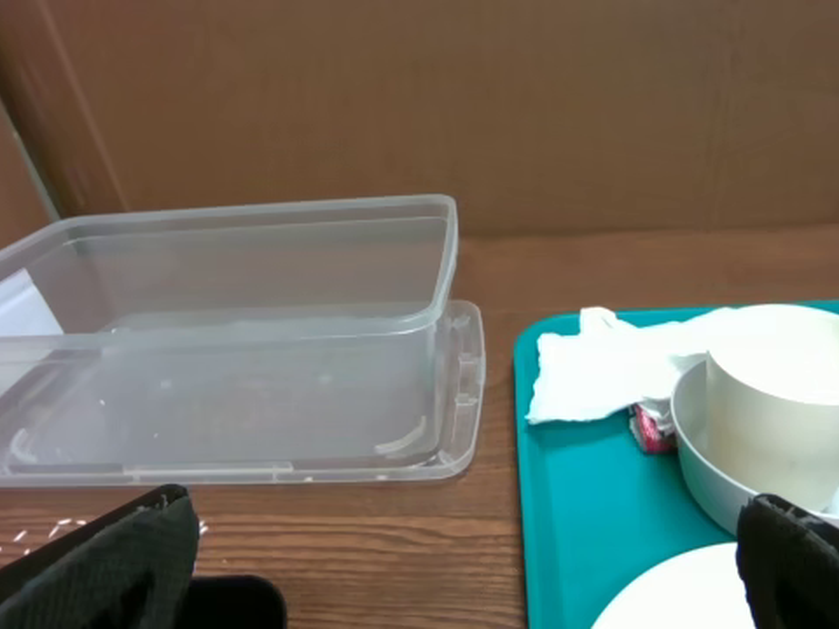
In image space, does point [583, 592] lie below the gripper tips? yes
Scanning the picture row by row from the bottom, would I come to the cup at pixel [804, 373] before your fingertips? no
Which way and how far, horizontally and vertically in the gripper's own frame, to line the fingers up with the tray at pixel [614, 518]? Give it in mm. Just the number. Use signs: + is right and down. (73, 147)
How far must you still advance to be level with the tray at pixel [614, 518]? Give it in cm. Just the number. 14.3
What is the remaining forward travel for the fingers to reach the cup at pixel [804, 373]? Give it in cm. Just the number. 15.6
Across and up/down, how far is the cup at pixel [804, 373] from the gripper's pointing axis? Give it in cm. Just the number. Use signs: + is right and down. (15.7, 6.9)
